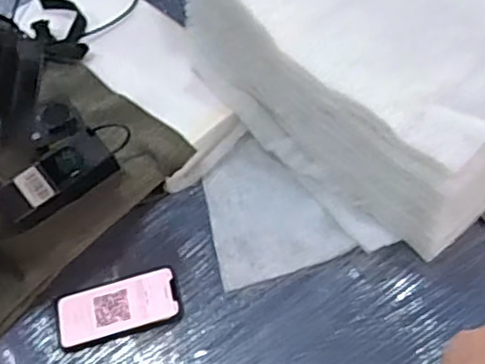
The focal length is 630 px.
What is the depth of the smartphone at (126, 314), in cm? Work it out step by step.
Edges: (57, 327), (176, 291)
Physical size across the line of sight ~ 16.5 cm
Apparent size = sqrt((176 - 57)**2 + (327 - 291)**2) = 124 px
Distance = focal length * physical size / apparent size = 630 * 16.5 / 124 = 83.8 cm
